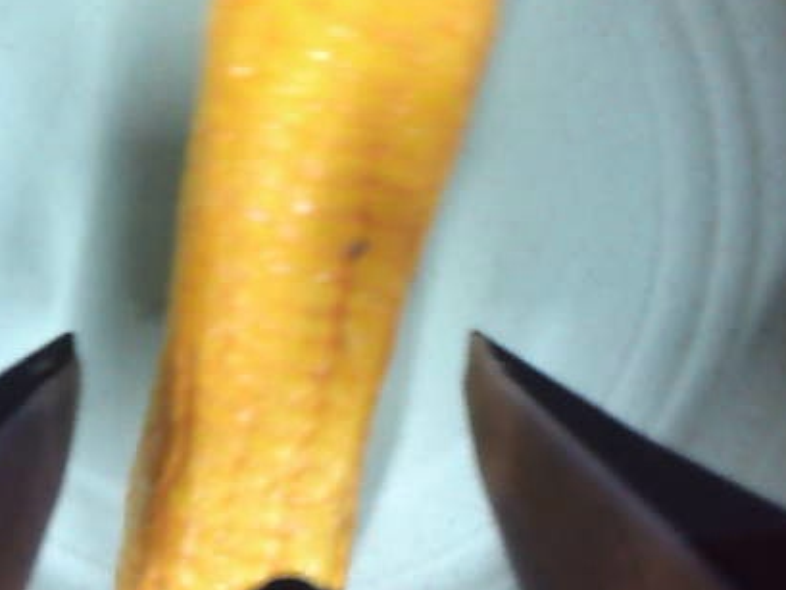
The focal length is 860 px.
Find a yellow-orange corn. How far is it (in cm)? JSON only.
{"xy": [350, 25], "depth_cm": 11.1}
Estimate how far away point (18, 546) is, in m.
0.11
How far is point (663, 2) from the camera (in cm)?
14.4
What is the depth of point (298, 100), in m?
0.11
